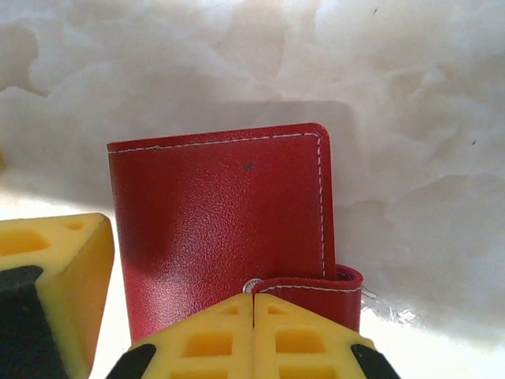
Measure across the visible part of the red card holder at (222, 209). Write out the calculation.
True span ≈ 7.4 cm
Edge pixels: (119, 247), (333, 226)
Span in pixels = √((333 − 119)² + (247 − 226)²) = 215 px
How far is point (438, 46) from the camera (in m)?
0.090
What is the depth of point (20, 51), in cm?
12.3
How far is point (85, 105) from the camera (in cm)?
12.0
